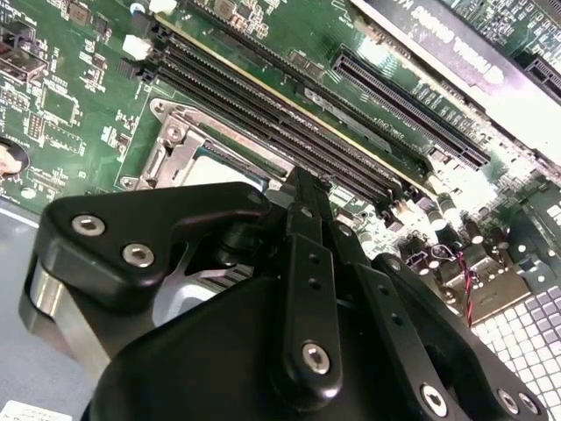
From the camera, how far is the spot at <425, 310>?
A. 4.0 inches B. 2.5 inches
A
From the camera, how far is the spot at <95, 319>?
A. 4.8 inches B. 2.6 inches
B
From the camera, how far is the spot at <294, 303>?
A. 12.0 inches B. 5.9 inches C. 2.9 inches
C
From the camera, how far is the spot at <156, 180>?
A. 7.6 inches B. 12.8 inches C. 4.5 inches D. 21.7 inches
A
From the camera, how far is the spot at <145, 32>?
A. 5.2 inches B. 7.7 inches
A
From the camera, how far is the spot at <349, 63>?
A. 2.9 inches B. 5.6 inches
B
